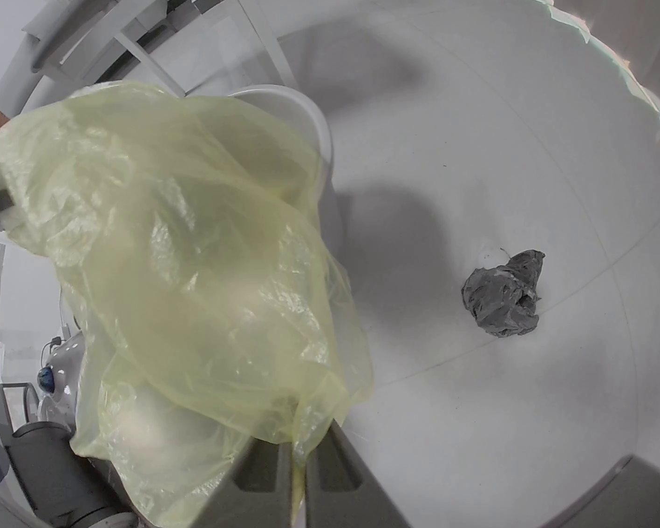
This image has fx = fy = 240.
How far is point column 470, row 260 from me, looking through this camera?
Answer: Its depth is about 365 millimetres.
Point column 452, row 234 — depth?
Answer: Estimated at 378 millimetres.
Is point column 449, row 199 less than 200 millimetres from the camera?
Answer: no
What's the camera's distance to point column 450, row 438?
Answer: That's 317 millimetres.
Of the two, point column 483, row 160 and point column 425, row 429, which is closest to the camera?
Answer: Should be point column 425, row 429.
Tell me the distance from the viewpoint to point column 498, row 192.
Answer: Roughly 373 millimetres from the viewpoint.
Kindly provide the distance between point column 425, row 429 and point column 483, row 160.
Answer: It comes to 465 millimetres.
